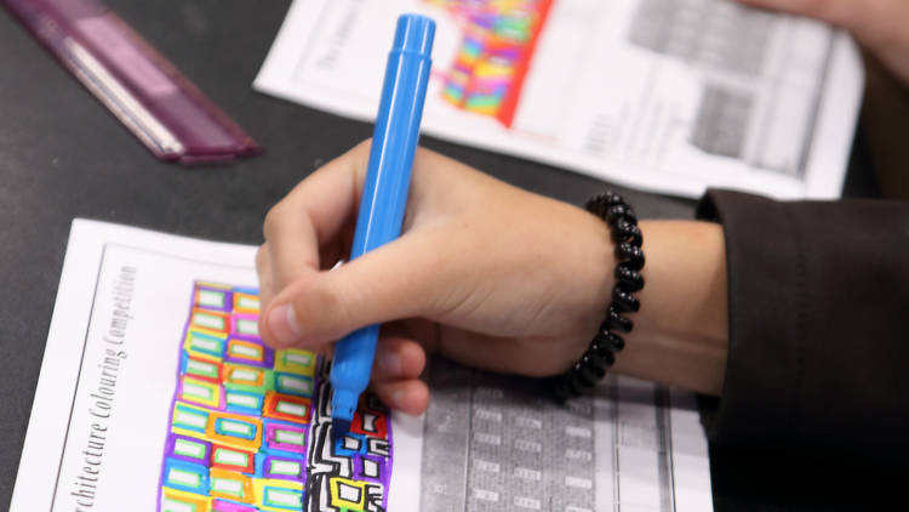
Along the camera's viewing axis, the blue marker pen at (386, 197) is 0.389 m out.
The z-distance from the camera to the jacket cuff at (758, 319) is 0.409 m.
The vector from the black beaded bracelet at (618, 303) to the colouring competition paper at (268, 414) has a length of 0.114 m.
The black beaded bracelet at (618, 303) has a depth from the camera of 0.410 m.
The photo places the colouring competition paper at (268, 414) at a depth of 0.396 m.
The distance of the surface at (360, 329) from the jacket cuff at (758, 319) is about 0.126 m.
